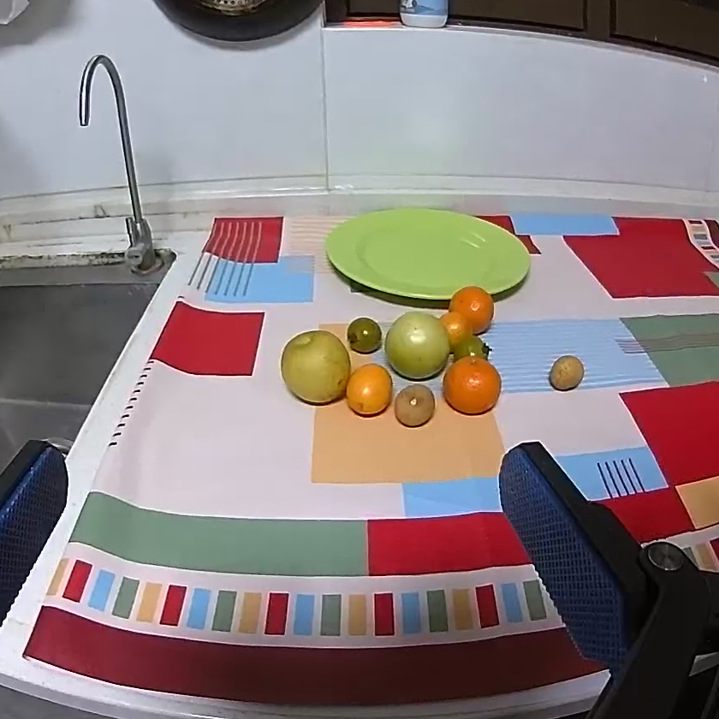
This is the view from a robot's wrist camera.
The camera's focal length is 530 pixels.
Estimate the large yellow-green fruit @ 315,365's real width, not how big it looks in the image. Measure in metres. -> 0.048
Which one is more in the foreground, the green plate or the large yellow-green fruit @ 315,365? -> large yellow-green fruit
